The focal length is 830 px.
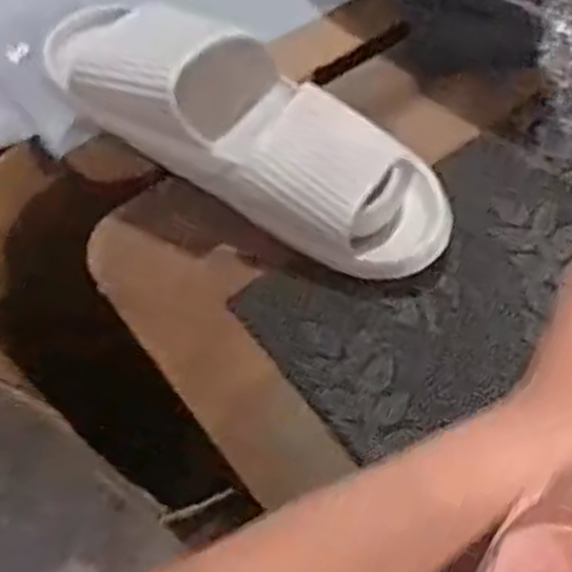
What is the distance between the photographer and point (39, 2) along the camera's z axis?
2.482ft

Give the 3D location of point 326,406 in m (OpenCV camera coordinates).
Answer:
(0.027, 0.078, 0.529)

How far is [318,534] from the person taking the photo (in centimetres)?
40.3

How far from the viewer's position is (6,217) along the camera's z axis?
2.296 feet

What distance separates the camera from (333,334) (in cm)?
55.7

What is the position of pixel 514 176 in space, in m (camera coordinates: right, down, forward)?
(0.170, -0.080, 0.612)

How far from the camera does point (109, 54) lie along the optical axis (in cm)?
59.8

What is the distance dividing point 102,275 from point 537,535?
33.8 cm

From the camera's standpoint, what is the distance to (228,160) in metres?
0.569

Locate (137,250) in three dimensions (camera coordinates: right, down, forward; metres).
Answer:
(-0.100, -0.022, 0.592)

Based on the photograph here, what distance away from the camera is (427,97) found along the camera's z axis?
0.663 m

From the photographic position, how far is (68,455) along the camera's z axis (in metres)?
1.295

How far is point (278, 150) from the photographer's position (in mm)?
580
